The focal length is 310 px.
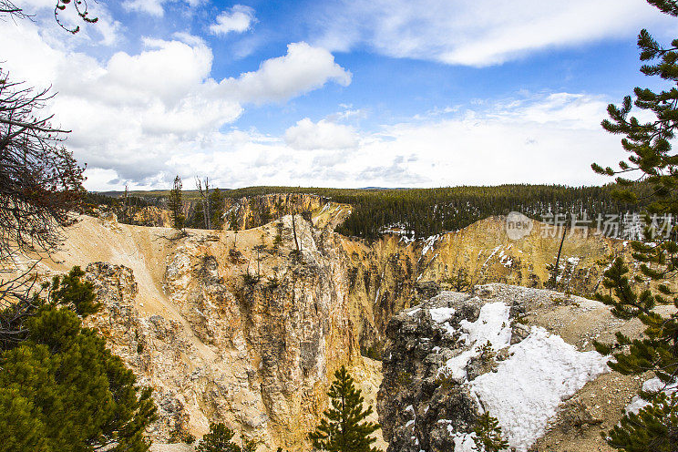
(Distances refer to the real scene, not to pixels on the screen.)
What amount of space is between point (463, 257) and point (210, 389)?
62.4 meters

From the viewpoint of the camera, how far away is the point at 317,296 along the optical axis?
95.1ft

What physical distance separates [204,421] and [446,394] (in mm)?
14761

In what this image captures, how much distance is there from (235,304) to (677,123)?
25.7 meters

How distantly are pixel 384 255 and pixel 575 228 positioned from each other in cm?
4287

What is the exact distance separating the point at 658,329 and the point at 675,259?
3.66 ft

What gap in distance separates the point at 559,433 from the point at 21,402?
567 inches

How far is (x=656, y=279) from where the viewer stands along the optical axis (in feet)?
16.6

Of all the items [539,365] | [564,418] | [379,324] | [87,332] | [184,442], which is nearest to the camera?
[87,332]

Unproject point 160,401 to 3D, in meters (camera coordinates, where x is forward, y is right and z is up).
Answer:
(16.64, -9.38, -9.25)

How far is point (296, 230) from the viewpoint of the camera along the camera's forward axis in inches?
1205

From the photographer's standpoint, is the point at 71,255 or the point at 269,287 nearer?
the point at 71,255

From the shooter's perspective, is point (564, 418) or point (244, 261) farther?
point (244, 261)

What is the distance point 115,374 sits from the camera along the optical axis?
6.78 meters

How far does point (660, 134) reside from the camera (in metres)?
4.95

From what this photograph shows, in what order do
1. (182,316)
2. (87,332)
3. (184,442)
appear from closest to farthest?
(87,332) < (184,442) < (182,316)

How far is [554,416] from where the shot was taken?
11.4m

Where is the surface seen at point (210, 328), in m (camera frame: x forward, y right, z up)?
(23.23, -9.51, -7.57)

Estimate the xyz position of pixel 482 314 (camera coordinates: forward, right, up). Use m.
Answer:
(17.87, 8.26, -5.12)

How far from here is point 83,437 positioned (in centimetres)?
501

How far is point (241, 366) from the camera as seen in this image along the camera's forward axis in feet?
78.3

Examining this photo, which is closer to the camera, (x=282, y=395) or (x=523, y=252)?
(x=282, y=395)

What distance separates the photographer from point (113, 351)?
52.6 ft
